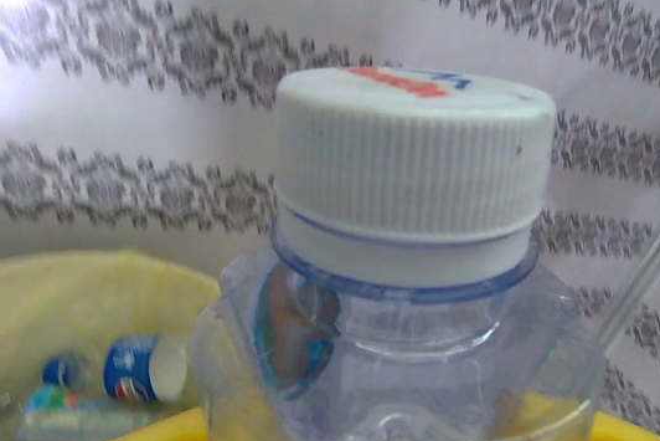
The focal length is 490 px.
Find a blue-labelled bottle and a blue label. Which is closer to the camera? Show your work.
Blue-labelled bottle: pixel (400, 370), depth ≈ 8.1 cm
Blue label: pixel (127, 373), depth ≈ 39.5 cm
Depths: 8.1 < 39.5
Answer: blue-labelled bottle
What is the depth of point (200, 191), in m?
0.47
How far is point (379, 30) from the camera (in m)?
0.46
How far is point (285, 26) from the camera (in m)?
0.42
